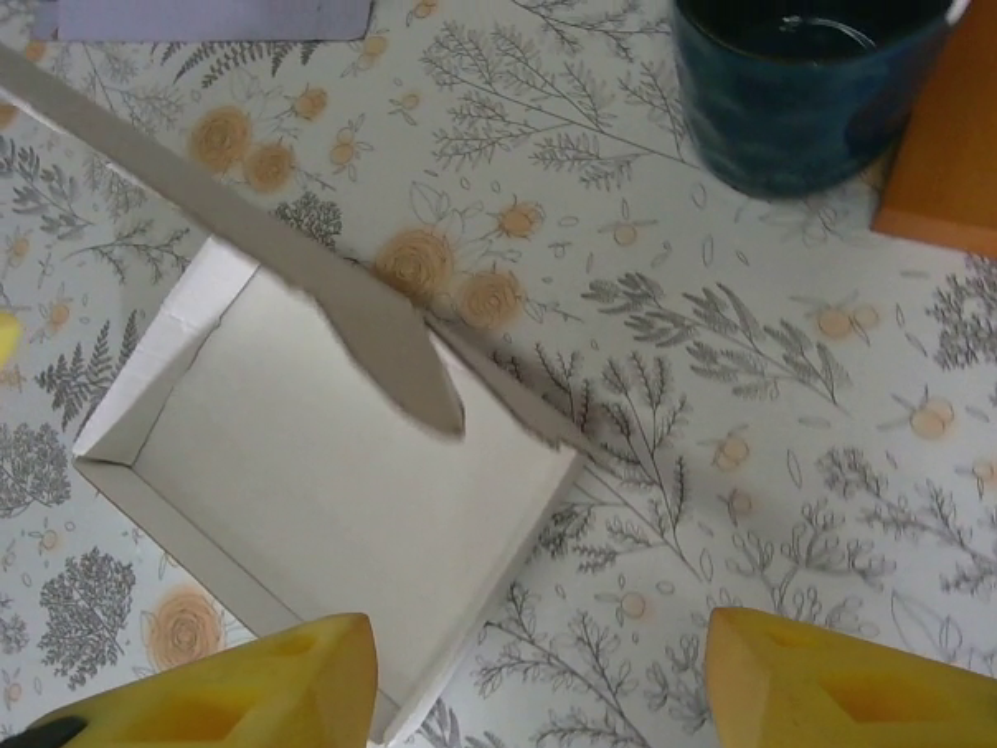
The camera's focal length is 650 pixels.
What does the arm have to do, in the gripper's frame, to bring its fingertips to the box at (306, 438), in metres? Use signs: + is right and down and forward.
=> [-0.103, +0.070, +0.188]
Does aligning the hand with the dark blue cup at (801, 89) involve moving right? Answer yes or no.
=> yes
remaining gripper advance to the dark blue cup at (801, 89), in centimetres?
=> 13.4
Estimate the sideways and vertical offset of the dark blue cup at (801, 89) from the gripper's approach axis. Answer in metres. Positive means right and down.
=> [+0.077, -0.074]
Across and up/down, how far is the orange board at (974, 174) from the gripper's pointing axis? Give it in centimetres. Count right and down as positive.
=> [+15.3, -4.8]
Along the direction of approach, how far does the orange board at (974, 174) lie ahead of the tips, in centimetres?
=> 16.2
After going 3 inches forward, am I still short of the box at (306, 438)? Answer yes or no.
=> yes
